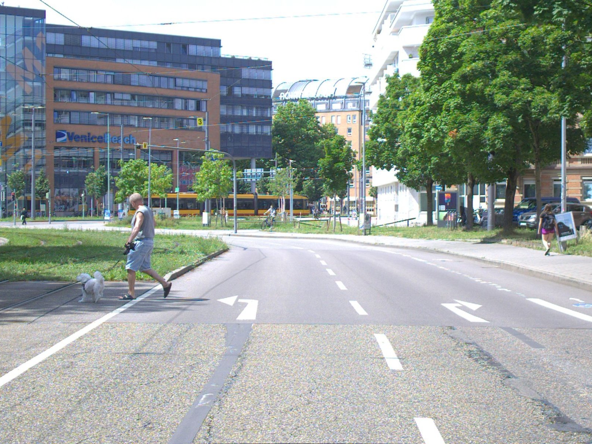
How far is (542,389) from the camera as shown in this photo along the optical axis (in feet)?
36.1

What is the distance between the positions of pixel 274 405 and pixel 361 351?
11.9ft

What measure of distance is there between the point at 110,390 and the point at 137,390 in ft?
0.74

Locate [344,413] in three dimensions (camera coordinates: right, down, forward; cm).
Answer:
(36, 143, 959)

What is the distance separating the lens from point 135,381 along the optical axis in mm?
11081

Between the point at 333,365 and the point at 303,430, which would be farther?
the point at 333,365

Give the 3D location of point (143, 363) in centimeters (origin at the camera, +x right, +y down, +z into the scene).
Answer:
(-148, 136, 1230)

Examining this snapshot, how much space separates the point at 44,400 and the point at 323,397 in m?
2.23

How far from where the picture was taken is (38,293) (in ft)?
68.1

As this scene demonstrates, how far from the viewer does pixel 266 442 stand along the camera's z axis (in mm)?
8365

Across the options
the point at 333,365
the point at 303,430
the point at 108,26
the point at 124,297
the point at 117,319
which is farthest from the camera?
the point at 108,26

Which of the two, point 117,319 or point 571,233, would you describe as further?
point 571,233

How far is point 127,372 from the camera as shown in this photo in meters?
11.6

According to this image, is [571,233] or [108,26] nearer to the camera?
[108,26]

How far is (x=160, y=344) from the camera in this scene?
13.7m

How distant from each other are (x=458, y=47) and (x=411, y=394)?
41961 mm

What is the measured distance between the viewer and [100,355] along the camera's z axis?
12.9 meters

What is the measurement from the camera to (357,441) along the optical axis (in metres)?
8.35

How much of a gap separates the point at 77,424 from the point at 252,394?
6.11 feet

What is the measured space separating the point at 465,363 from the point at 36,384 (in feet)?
14.0

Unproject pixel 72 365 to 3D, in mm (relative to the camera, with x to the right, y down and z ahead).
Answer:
(-2143, 1360, 12146)

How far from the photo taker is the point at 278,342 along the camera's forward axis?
14.2m

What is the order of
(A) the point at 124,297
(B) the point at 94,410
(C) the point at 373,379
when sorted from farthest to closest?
1. (A) the point at 124,297
2. (C) the point at 373,379
3. (B) the point at 94,410
